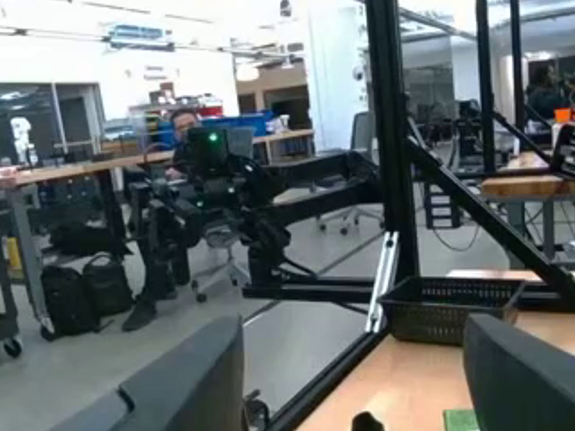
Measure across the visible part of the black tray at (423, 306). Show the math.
Real span ≈ 15.0 cm
Edges: (385, 309), (514, 313)
Span in the image = sqrt((514 - 385)^2 + (313 - 309)^2) = 129 px
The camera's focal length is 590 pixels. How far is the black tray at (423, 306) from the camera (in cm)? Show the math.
Distance = focal length * real span / span in the image = 590 * 15.0 / 129 = 68.6 cm
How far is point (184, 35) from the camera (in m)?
5.104
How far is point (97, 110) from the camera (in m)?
5.086
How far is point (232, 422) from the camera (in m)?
0.092
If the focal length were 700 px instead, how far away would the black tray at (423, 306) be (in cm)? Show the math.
Distance = focal length * real span / span in the image = 700 * 15.0 / 129 = 81.4 cm
